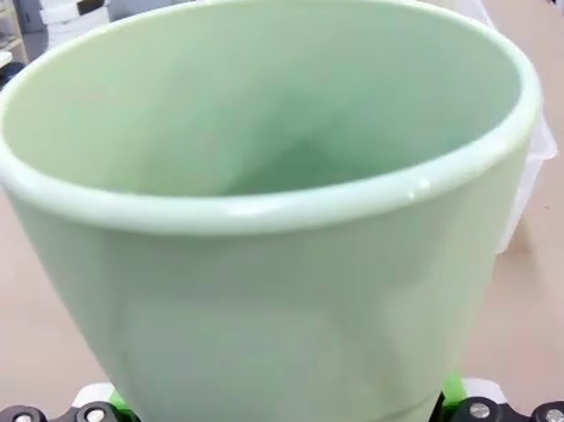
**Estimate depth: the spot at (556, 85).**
42.8cm

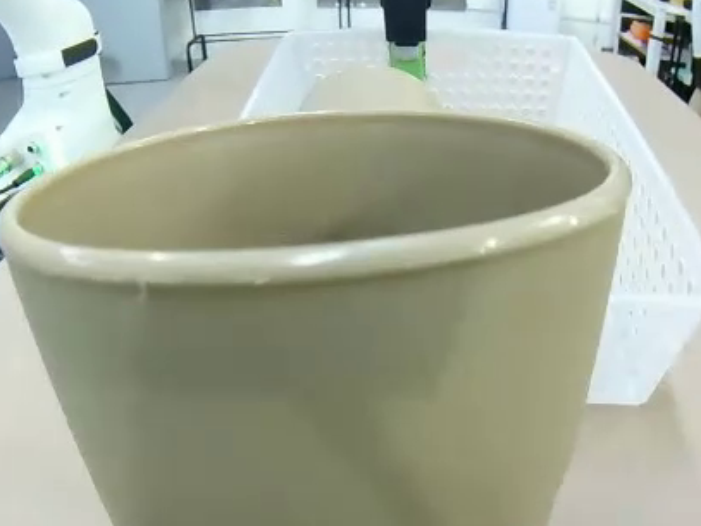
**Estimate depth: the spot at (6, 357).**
29.5cm

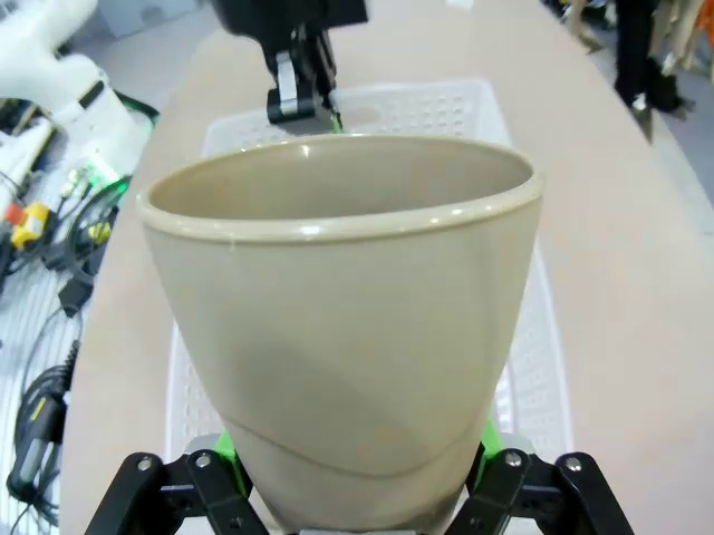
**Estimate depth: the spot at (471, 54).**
43.3cm

